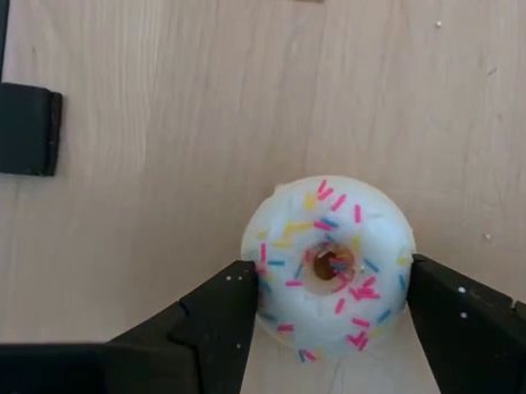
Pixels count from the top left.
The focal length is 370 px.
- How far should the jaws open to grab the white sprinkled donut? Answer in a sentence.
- I'd put it at 4.2 cm.
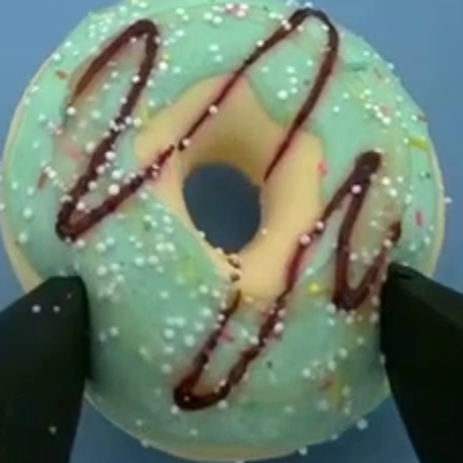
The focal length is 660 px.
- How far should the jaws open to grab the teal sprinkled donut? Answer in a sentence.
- I'd put it at 6.5 cm.
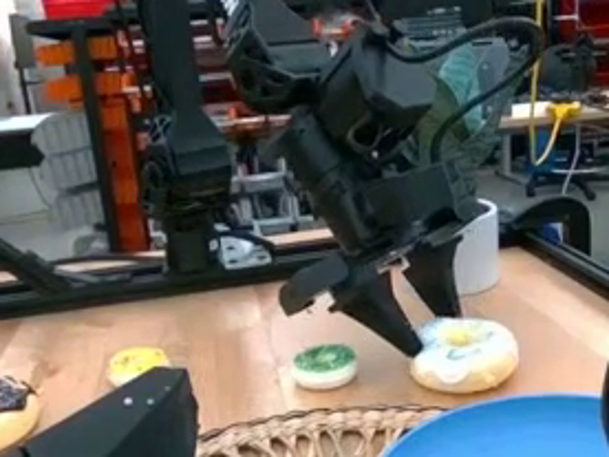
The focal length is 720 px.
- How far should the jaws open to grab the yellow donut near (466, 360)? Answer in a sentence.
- I'd put it at 7.0 cm.
